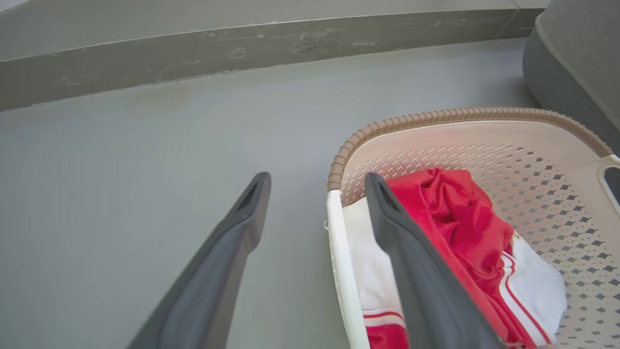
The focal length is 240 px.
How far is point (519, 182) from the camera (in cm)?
27.7
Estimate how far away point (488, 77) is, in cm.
44.4
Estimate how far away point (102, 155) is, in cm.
30.8
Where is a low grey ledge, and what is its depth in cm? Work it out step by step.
Position in the image: (242, 54)
Endpoints: (266, 24), (272, 65)
Apparent size = sqrt((272 - 266)^2 + (65 - 24)^2) = 41 px
Real size: about 6.7 cm
Distance = focal length * real size / apparent size = 240 * 6.7 / 41 = 39.2 cm
